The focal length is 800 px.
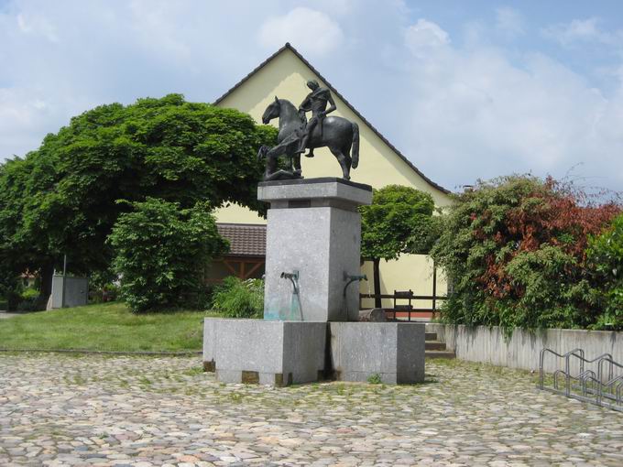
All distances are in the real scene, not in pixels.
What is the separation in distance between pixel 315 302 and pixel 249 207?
20.9 meters

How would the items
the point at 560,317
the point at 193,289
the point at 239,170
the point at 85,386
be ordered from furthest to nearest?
the point at 239,170 → the point at 193,289 → the point at 560,317 → the point at 85,386

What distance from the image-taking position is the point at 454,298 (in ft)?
62.3

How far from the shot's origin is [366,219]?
36.3m

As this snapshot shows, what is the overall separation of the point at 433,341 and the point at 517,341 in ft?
10.7

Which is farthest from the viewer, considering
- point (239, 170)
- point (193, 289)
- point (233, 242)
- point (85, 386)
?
point (233, 242)

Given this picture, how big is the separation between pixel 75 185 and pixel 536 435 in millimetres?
24627

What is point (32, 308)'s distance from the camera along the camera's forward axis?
49.2 m

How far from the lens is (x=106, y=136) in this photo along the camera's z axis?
100 feet

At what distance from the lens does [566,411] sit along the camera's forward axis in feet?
33.0

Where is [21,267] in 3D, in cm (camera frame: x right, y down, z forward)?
(-1725, 204, 4734)

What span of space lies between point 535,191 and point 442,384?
6145mm

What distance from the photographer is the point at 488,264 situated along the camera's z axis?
1738 cm

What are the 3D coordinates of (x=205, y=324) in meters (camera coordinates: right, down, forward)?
(-1.77, 1.53, 13.34)

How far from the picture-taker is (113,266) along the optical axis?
2583 cm

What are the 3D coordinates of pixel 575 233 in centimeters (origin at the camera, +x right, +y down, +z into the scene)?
(542, 1, 1633)

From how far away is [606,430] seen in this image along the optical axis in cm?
854

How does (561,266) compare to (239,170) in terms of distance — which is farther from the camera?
(239,170)

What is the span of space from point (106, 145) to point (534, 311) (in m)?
19.0

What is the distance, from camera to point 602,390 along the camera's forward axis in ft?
40.0

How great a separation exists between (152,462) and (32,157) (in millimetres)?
34756

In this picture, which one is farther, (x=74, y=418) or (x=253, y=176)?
(x=253, y=176)

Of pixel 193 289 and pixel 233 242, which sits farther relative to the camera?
pixel 233 242
